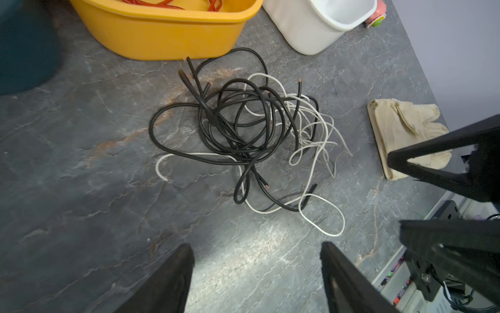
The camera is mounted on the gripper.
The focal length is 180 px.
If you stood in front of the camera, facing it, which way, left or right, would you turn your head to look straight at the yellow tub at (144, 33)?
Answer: Right
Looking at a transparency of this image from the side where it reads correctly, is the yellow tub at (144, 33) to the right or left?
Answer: Left
